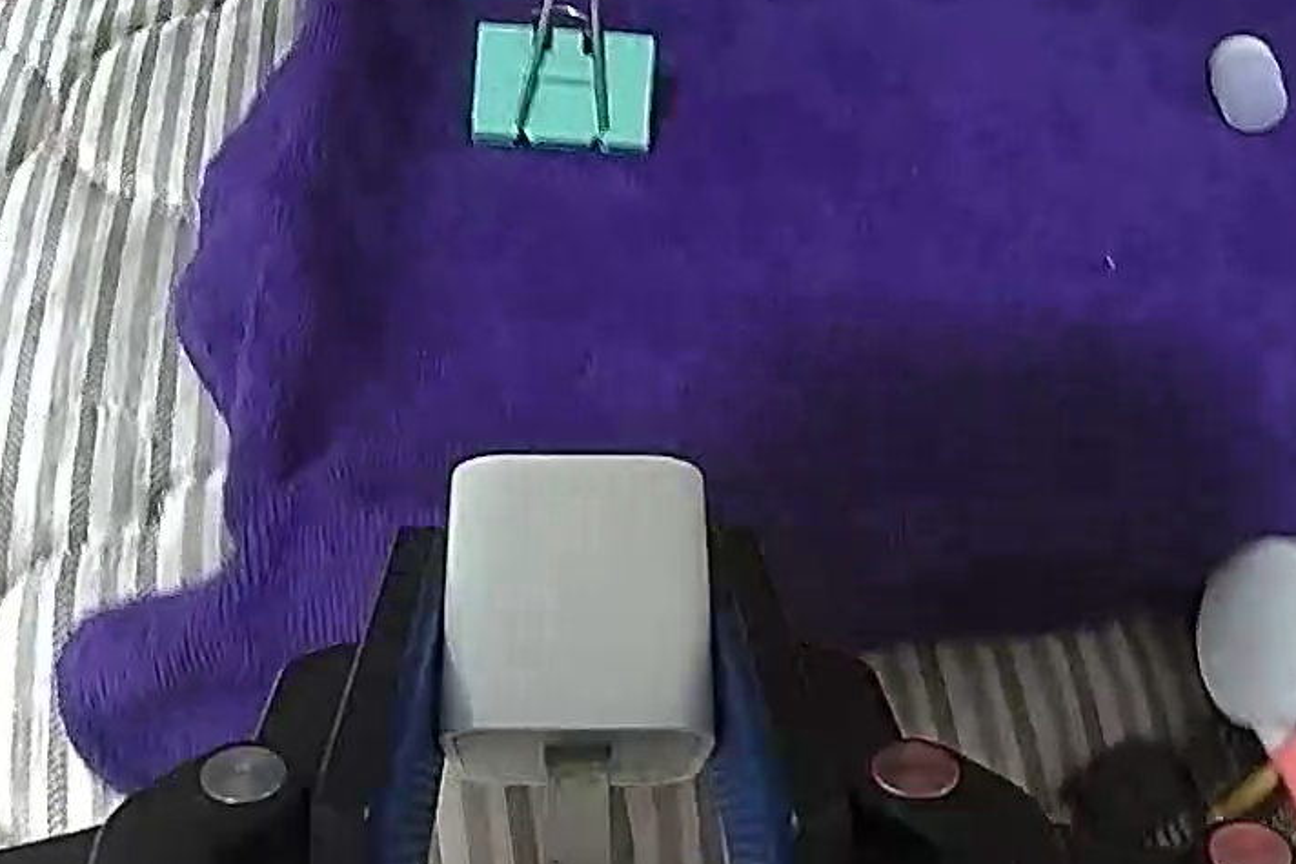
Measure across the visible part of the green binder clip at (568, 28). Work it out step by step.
Actual span ≈ 3.8 cm
Edge pixels: (480, 24), (642, 33)
Span in the image = sqrt((642 - 480)^2 + (33 - 24)^2) = 162 px
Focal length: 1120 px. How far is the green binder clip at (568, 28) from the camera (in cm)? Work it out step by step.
Distance = focal length * actual span / span in the image = 1120 * 3.8 / 162 = 26.3 cm
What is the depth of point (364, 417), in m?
0.19
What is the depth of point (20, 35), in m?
0.28
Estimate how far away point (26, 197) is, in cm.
24.3
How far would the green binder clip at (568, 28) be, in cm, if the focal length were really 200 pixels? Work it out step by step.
Distance = focal length * actual span / span in the image = 200 * 3.8 / 162 = 4.7 cm
